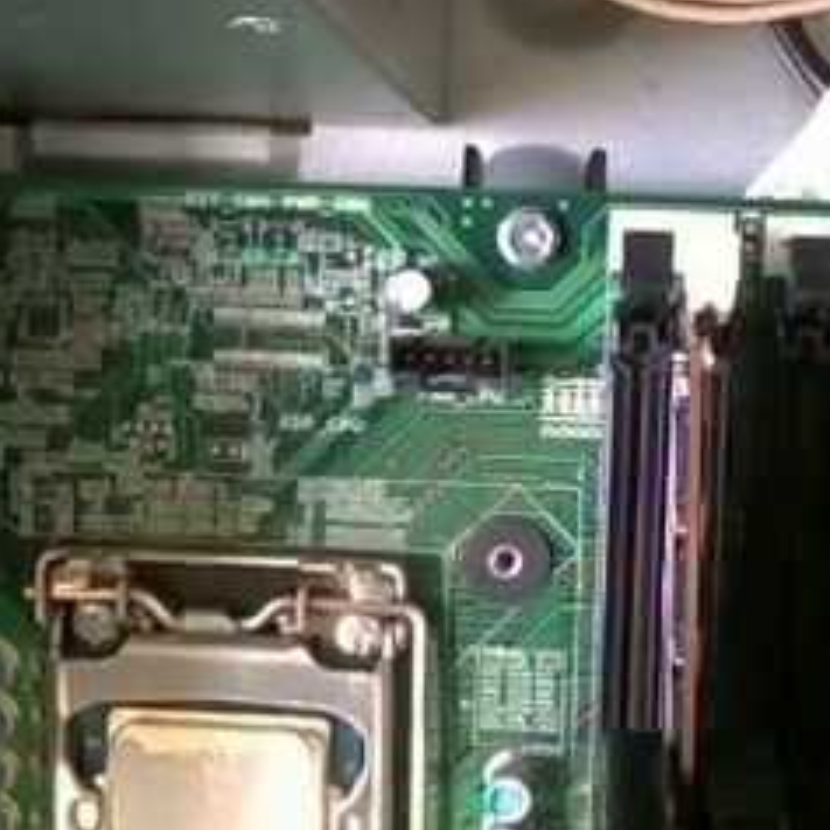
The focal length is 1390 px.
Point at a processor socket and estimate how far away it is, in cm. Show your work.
Pixel: (239, 691)
Opposite edges: (56, 774), (420, 754)
Size in pixels = sqrt((420 - 56)**2 + (774 - 754)**2) = 365 px
Actual size ~ 4.9 cm
Depth = focal length * actual size / size in pixels = 1390 * 4.9 / 365 = 18.7 cm
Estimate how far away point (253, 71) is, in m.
0.143
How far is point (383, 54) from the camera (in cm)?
14.2
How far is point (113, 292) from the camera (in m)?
0.186
